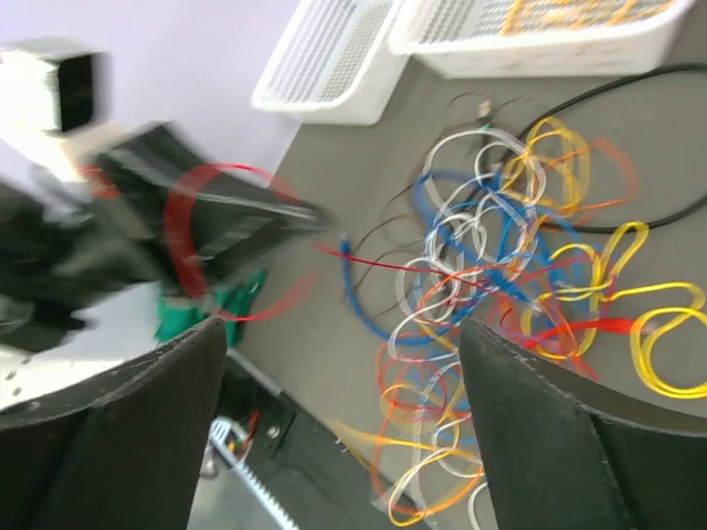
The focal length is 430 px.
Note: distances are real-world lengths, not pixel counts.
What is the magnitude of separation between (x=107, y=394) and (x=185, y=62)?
0.801 m

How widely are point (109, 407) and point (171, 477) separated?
36 millimetres

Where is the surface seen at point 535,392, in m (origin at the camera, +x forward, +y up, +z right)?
(0.089, -0.026, 0.038)

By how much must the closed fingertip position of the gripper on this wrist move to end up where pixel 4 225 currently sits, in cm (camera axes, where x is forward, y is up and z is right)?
(10.1, 4.5, -20.0)

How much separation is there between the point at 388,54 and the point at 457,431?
1.738 feet

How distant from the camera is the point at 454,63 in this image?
57.9cm

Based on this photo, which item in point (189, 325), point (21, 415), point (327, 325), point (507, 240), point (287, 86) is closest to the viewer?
point (21, 415)

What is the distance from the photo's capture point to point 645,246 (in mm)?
407

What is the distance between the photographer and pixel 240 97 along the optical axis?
2.709 feet

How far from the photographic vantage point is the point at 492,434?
115 millimetres

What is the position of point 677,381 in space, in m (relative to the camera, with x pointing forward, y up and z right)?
(0.357, -0.094, 0.271)

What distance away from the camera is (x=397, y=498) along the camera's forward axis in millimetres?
463

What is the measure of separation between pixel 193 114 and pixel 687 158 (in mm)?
733

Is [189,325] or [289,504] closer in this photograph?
[289,504]

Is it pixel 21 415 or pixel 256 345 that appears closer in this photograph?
pixel 21 415

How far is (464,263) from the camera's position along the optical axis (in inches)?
20.25

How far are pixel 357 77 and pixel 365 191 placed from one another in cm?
16.2

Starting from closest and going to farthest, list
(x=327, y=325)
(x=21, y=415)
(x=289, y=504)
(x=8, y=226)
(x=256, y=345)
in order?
(x=21, y=415) < (x=8, y=226) < (x=289, y=504) < (x=327, y=325) < (x=256, y=345)

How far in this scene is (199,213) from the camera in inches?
9.65

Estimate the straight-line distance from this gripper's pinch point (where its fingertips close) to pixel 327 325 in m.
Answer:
0.470

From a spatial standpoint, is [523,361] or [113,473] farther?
[523,361]

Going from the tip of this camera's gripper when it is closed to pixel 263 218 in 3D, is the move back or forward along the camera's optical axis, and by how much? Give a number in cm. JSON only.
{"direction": "forward", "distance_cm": 9.6}

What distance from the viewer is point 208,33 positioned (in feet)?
2.479

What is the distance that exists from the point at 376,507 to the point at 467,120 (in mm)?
498

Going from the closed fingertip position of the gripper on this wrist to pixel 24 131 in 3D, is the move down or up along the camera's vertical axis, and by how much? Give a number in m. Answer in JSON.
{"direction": "up", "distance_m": 0.095}

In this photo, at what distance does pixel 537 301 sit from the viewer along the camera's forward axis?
44.8cm

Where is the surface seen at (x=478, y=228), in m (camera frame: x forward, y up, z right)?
(0.517, 0.049, 0.150)
